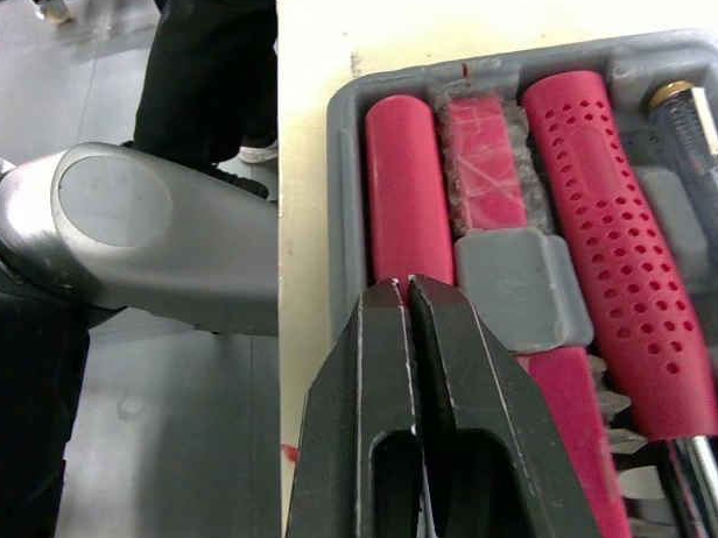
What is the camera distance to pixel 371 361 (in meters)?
0.066

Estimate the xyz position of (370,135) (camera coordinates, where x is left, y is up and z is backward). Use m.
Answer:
(-0.003, 0.038, -0.129)

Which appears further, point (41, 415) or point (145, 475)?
point (145, 475)

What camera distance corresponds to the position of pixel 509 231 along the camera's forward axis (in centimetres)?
11.2

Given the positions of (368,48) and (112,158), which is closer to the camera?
(368,48)

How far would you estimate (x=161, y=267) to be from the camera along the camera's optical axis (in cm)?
24.6

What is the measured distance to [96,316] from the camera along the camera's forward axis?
256mm

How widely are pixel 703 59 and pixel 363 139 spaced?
0.095 metres

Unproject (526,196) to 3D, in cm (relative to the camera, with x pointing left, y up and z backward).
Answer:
(-4.5, 2.0, -12.1)

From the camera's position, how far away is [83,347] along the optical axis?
248 mm

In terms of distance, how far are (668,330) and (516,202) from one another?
0.148ft

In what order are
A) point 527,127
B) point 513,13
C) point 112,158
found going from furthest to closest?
point 112,158 > point 513,13 > point 527,127

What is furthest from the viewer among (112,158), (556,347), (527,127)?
(112,158)

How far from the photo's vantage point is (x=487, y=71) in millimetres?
131

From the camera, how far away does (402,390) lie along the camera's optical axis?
6.2 centimetres

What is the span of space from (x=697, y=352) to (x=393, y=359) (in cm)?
7.3

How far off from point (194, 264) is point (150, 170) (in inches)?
2.29

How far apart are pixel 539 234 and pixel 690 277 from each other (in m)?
0.038

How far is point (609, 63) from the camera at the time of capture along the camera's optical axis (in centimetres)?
12.8

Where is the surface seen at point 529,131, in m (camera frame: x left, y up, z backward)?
(-0.050, 0.040, -0.131)

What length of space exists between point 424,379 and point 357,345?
1.1 centimetres

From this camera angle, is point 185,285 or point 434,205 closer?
point 434,205

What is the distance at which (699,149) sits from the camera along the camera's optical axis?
0.118m
